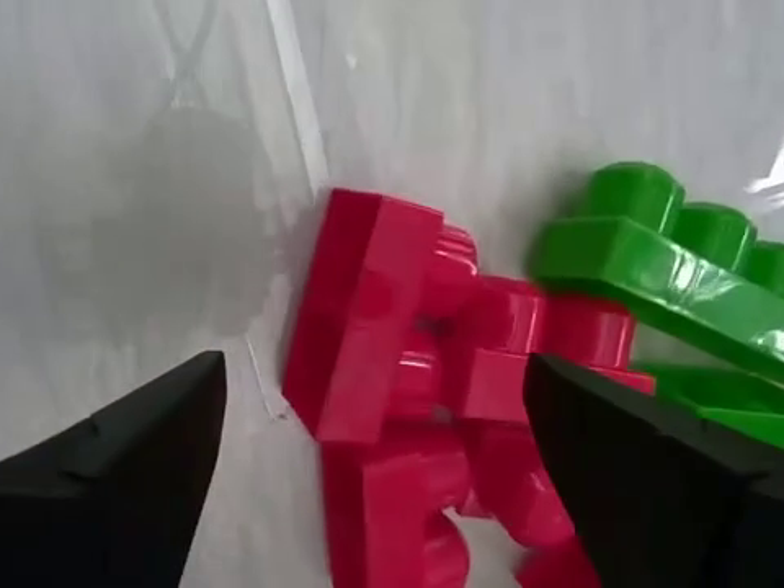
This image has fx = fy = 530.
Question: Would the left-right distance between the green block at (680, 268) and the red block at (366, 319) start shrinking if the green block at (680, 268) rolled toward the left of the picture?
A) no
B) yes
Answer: B) yes

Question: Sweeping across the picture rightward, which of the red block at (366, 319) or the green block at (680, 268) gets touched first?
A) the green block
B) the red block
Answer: B) the red block

